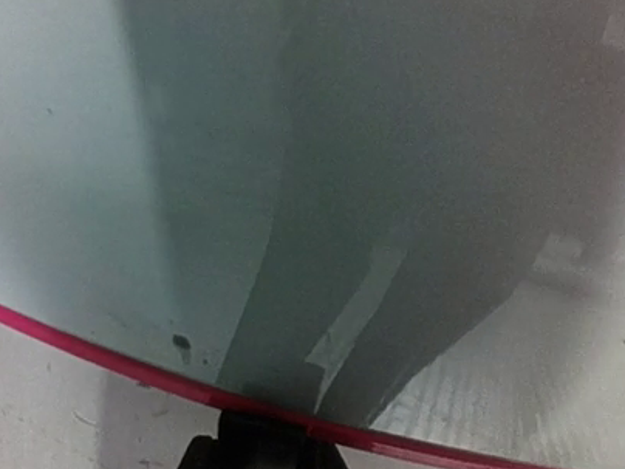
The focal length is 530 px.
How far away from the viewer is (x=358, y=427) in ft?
0.370

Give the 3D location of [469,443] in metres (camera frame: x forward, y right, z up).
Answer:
(0.110, 0.035, -0.047)

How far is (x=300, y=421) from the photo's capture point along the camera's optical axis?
4.42 inches

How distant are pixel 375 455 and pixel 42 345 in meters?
0.084

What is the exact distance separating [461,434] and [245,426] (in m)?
0.047

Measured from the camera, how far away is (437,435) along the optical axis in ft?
0.363

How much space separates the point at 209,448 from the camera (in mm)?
85

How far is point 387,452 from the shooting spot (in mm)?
112

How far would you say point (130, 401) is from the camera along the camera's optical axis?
0.116 m

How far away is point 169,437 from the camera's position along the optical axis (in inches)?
4.51

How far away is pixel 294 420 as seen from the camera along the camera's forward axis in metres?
0.113

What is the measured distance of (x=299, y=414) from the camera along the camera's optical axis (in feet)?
0.369

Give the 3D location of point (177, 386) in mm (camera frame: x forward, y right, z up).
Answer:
(116, -30, -35)

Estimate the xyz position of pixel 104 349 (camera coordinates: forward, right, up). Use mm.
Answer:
(118, -49, -28)
